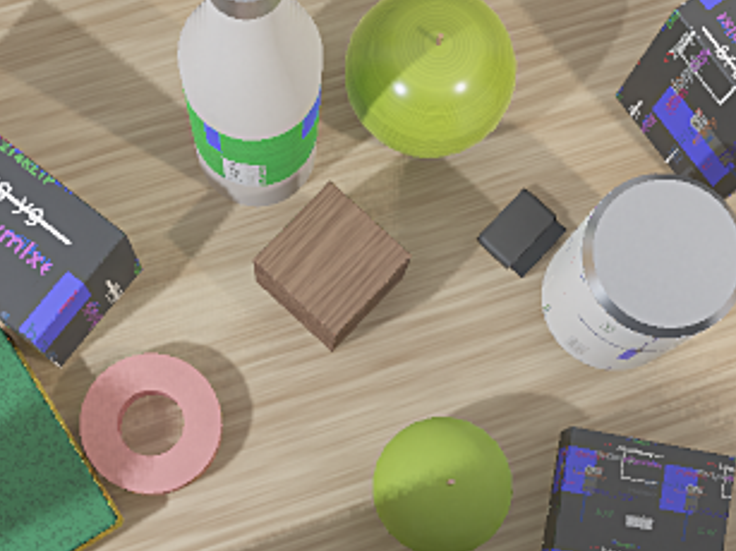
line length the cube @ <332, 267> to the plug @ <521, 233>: 110 millimeters
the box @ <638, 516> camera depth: 692 millimeters
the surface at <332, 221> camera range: 689 millimeters
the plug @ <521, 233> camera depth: 739 millimeters
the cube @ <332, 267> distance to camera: 685 millimeters
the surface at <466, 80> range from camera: 685 millimeters
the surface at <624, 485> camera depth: 695 millimeters
